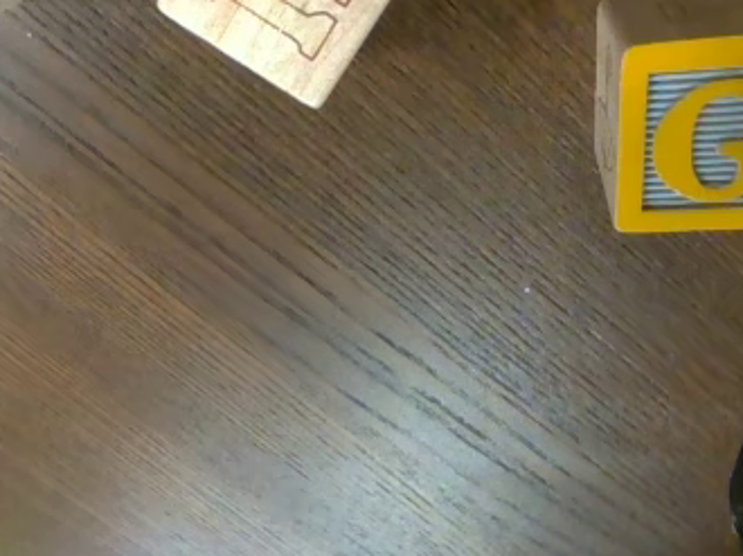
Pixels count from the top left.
fingertips to the cube at [728, 59], forward component along the gripper's pointing direction only? 2.9 cm
What's the image-vertical offset of the cube at [728, 59] from the gripper's line in the wrist camera? Up by 4.8 cm
Test item: indicate whether the cube at [728, 59] is located left or right of the gripper. Right
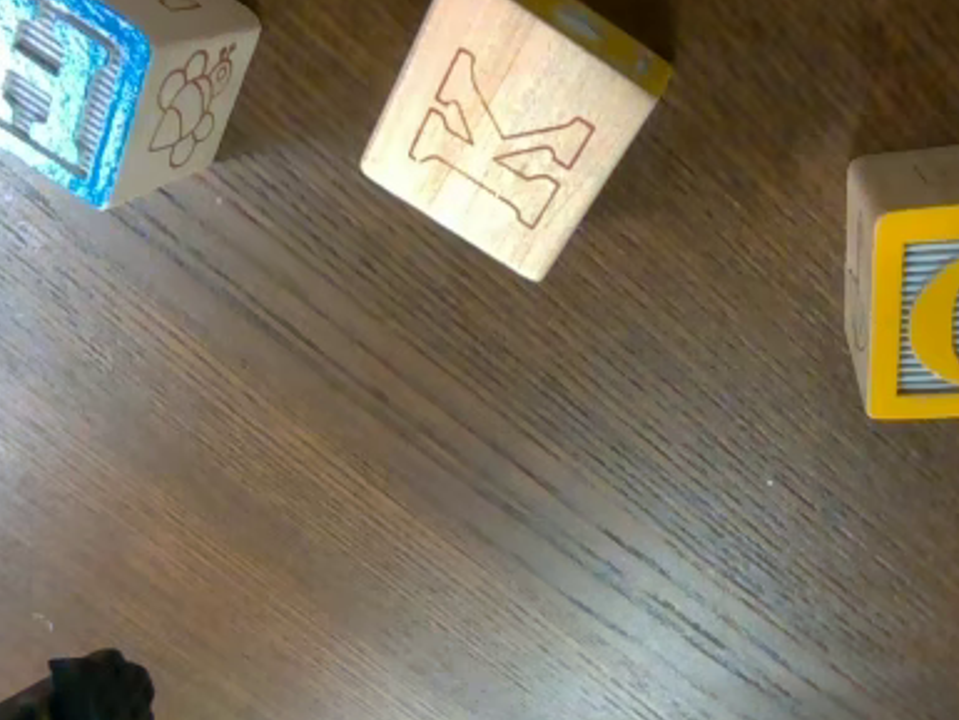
fingertips to the block at [529, 88], forward component along the gripper's pointing direction only? 4.1 cm
What's the image-vertical offset of the block at [529, 88] from the gripper's line in the wrist camera? Up by 6.3 cm
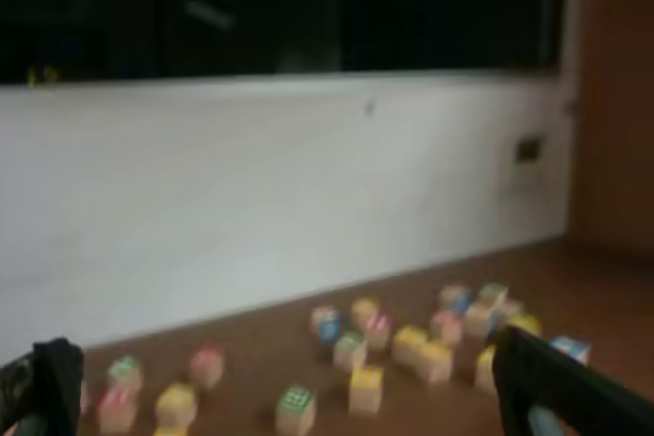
fingertips to the cube at [365, 401], forward component along the gripper's pointing direction only? 22.8 cm
What's the image-vertical offset of the plain wooden block at [118, 409] from the gripper's line in the wrist camera? Down by 30.1 cm
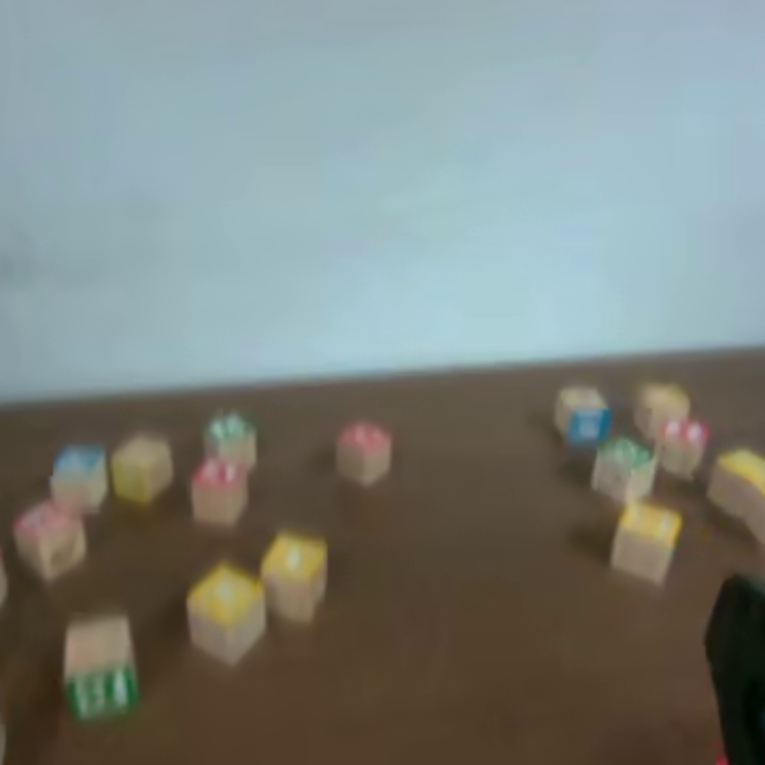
fingertips to the plain wooden block at [143, 460], forward component along the gripper's pointing direction only? 34.0 cm
What's the image-vertical offset of the cube at [100, 661] from the gripper's line in the wrist camera? Down by 18.7 cm
